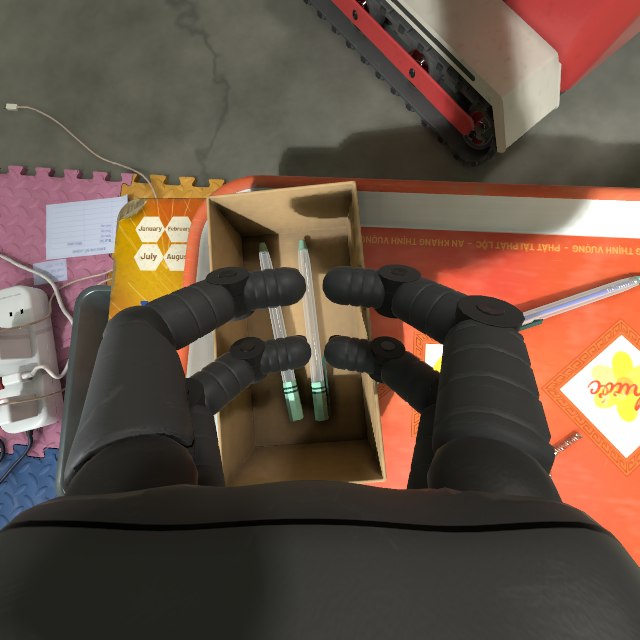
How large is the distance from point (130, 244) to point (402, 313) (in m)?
0.24

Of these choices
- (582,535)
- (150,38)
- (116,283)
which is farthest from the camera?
(150,38)

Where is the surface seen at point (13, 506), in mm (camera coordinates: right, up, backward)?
(-515, -313, -443)

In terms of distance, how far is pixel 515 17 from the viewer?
0.35 metres

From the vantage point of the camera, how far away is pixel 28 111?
0.52 m

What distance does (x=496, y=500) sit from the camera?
34 millimetres

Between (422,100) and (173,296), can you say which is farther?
(422,100)

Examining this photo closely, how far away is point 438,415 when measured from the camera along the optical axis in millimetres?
55

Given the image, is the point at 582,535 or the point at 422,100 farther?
the point at 422,100

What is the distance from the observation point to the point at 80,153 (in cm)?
50.4

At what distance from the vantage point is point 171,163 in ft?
1.62

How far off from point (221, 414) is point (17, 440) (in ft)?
1.89

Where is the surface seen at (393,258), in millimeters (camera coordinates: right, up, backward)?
(59, 49, -211)

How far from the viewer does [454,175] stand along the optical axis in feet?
1.55

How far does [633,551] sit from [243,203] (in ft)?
1.18

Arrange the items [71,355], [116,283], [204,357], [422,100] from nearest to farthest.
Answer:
[204,357], [116,283], [71,355], [422,100]

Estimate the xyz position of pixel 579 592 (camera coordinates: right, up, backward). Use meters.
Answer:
(0.024, -0.026, -0.025)

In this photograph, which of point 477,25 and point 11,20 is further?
point 11,20

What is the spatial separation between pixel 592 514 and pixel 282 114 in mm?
664

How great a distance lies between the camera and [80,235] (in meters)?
0.48

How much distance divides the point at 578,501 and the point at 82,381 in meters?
0.61

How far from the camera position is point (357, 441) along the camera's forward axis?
0.20 m

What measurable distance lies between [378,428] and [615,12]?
1.735 feet
